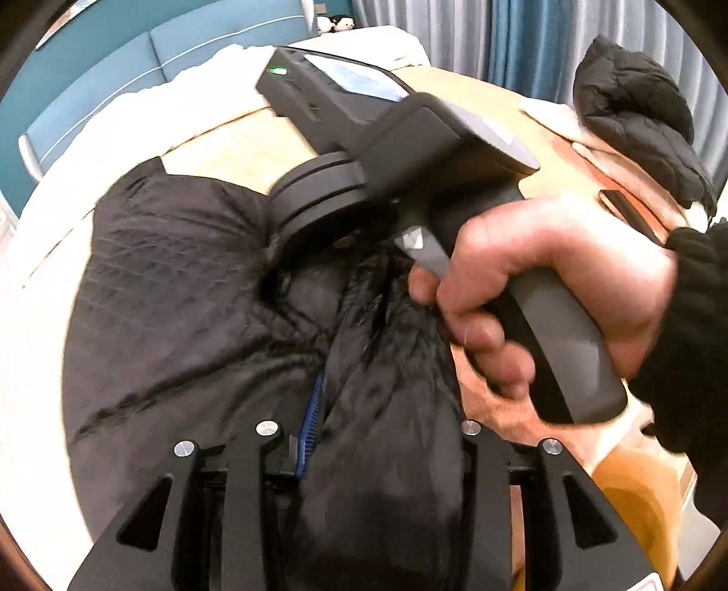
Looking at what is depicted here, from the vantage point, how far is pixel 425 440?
0.252 feet

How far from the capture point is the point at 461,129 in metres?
0.049

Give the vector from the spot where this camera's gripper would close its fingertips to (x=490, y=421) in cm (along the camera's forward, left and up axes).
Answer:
(4.4, -8.9, -4.8)

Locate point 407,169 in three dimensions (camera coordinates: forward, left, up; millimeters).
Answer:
(61, -10, 32)

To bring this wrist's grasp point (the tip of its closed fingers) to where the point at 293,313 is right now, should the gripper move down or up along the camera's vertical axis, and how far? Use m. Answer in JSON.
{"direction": "up", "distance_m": 0.031}

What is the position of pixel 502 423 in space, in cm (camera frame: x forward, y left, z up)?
(17.3, -9.8, -8.5)

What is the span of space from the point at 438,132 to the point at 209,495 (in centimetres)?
11.5

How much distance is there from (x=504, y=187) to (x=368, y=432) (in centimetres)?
8.9

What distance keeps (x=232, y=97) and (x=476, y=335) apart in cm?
83.2

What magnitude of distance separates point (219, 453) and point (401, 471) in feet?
0.188

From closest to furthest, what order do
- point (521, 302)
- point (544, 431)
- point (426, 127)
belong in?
point (426, 127) → point (521, 302) → point (544, 431)

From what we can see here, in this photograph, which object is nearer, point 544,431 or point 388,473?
point 388,473

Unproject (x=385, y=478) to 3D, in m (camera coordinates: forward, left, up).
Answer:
(0.070, -0.006, -0.050)

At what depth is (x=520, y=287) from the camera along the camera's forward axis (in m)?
0.078

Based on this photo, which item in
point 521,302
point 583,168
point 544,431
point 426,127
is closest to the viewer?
point 426,127

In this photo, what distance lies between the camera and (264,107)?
61.0cm

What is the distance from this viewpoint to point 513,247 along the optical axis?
0.071 m

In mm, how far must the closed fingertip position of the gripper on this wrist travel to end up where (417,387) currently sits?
44

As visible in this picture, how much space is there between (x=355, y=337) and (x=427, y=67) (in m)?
1.138

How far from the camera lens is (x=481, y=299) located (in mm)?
85

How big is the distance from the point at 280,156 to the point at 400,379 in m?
0.449

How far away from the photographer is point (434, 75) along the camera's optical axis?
0.669 metres

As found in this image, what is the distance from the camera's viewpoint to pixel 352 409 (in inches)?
3.52

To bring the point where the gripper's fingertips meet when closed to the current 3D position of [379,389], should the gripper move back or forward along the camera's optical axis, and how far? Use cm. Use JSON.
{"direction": "back", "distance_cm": 3.7}

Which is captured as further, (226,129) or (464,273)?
(226,129)

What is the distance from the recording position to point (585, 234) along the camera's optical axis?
58 millimetres

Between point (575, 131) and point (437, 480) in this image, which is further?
point (575, 131)
